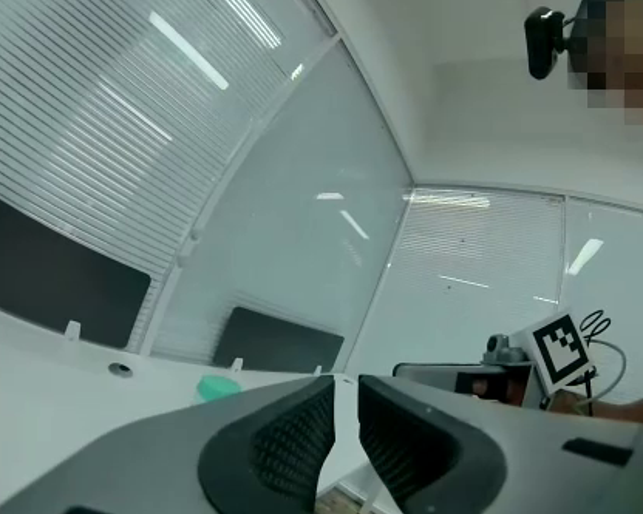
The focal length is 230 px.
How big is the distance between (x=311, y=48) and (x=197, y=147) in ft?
2.42

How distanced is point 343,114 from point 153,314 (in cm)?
122.9

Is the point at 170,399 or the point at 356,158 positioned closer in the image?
the point at 170,399

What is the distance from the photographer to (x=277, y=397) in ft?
0.28

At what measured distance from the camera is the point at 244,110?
2.517 feet

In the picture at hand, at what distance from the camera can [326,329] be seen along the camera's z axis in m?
1.32

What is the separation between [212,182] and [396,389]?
2.731 ft

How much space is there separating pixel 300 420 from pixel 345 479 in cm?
61.0

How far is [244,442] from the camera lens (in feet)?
0.19

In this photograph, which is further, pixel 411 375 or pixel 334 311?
pixel 334 311

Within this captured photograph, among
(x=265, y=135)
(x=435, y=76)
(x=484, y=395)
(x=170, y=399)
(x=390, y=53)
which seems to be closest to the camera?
(x=484, y=395)

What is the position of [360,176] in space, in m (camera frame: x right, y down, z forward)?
(0.227, -0.477, 1.326)

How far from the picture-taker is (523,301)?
1.07 metres

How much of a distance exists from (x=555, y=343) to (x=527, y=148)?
2107mm

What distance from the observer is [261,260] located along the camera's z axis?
0.94m

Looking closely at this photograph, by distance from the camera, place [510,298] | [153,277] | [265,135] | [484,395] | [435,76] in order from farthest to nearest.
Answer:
[435,76]
[510,298]
[265,135]
[153,277]
[484,395]

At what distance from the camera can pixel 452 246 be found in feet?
4.82

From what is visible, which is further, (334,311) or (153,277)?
(334,311)

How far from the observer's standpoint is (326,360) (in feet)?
4.30

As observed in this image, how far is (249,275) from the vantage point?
2.987ft

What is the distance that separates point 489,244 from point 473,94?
1.75 meters

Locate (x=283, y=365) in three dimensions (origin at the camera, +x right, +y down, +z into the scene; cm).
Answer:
(-18.9, 51.8, 106.0)

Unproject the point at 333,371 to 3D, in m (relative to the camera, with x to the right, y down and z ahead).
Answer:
(0.065, 0.741, 1.413)
